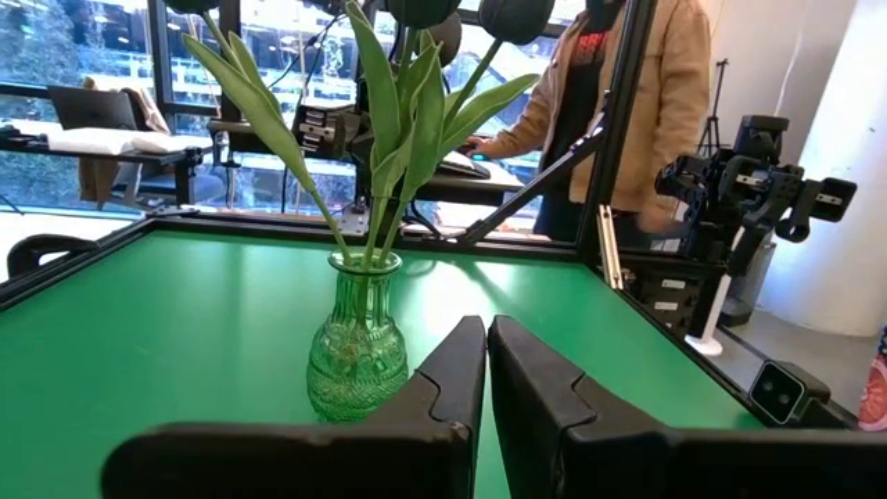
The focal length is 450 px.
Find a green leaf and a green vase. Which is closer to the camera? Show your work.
Green leaf: pixel (501, 96), depth: about 27.5 cm
Green vase: pixel (358, 348), depth: about 31.1 cm
Compare the depths: 27.5 < 31.1
Closer to the camera: green leaf
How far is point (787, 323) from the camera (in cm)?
294.5
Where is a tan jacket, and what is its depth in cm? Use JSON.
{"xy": [672, 89], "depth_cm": 92.9}
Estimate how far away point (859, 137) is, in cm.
270.6
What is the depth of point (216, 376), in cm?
39.0
